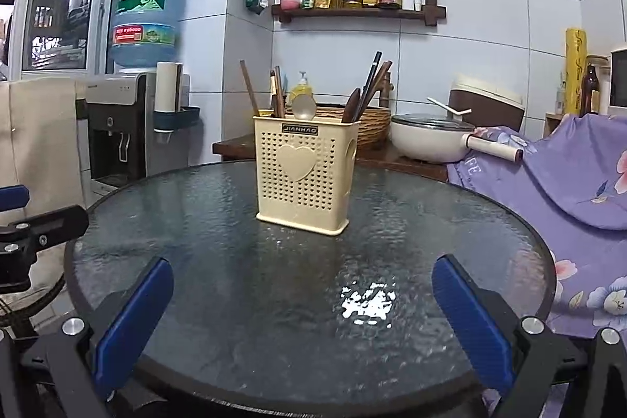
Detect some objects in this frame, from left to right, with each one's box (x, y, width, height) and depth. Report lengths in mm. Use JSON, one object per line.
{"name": "paper towel roll", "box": [154, 62, 29, 50], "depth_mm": 975}
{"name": "beige plastic utensil holder", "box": [254, 117, 105, 119], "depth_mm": 442}
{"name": "woven basket", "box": [316, 104, 75, 44], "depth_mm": 1048}
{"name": "white cooking pot", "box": [390, 114, 133, 49], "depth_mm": 904}

